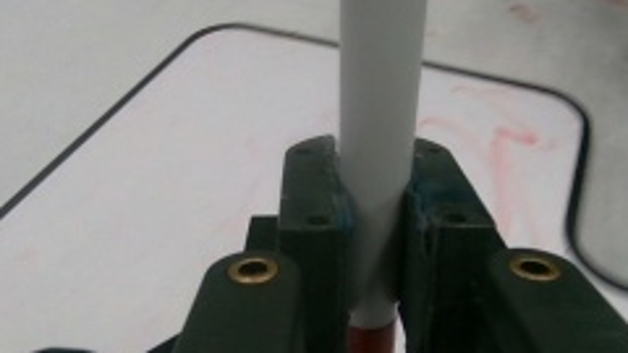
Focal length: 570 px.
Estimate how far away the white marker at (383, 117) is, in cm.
8.6
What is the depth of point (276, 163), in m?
0.19
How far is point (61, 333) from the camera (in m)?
0.14
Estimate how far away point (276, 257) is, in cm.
7.5
